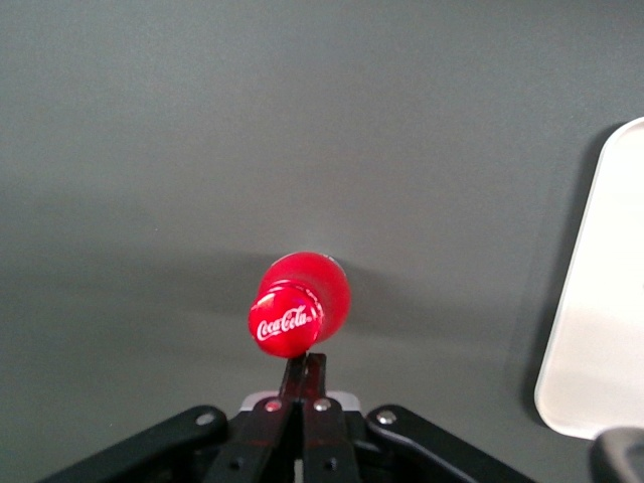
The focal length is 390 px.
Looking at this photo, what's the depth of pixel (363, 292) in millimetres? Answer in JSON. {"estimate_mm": 326}
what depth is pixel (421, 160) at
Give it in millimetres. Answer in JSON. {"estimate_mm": 310}
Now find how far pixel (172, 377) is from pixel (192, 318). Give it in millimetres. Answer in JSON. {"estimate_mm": 59}
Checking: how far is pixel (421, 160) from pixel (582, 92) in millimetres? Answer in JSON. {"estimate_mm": 135}
